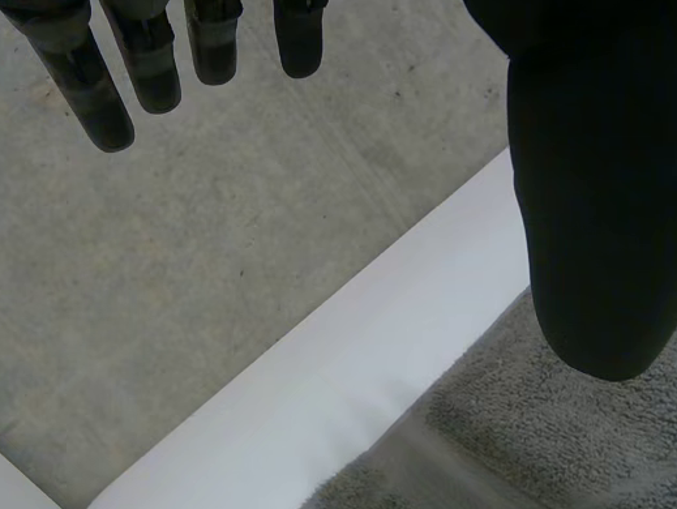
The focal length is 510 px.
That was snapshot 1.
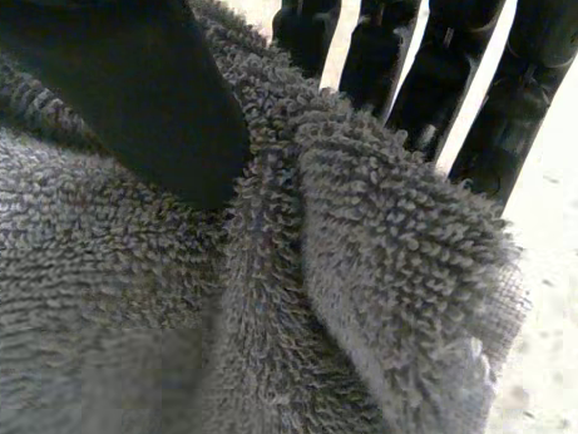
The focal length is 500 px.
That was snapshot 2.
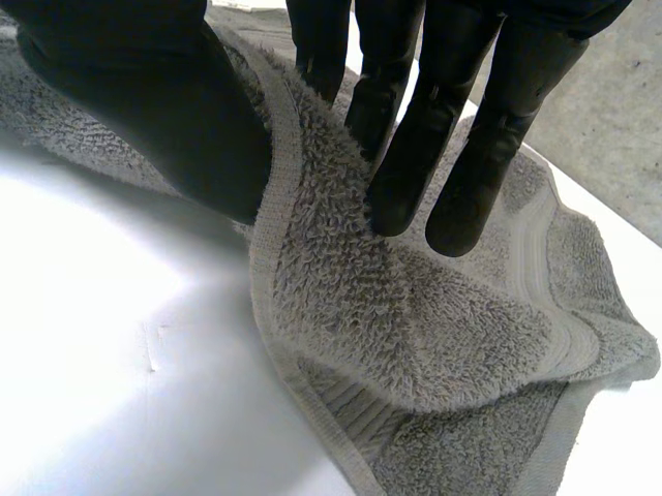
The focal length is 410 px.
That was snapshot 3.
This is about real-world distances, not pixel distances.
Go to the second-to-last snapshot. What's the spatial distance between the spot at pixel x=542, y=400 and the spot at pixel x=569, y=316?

around 90 millimetres

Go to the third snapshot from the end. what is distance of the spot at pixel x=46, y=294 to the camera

around 595 millimetres

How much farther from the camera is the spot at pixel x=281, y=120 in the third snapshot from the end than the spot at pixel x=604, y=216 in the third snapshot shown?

120 millimetres

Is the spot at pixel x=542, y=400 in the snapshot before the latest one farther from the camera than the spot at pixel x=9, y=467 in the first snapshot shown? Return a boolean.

false

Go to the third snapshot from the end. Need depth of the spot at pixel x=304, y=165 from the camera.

around 665 millimetres

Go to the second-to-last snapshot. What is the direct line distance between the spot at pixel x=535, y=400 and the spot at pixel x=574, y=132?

around 315 millimetres

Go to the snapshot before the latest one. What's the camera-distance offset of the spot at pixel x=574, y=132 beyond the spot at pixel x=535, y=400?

around 101 millimetres

